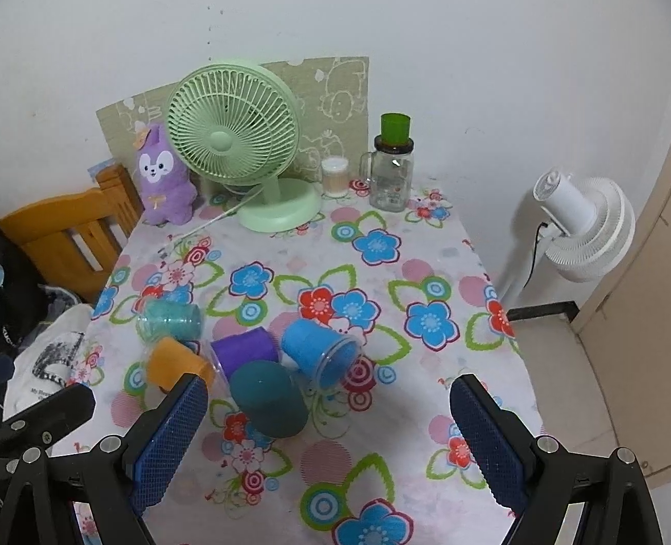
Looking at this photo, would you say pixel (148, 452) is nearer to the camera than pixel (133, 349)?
yes
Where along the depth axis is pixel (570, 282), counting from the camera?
around 111.4 cm
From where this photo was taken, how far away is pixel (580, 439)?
around 87.2 cm
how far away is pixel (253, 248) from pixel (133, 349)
around 27.8 cm
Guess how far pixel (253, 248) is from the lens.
around 56.3 cm
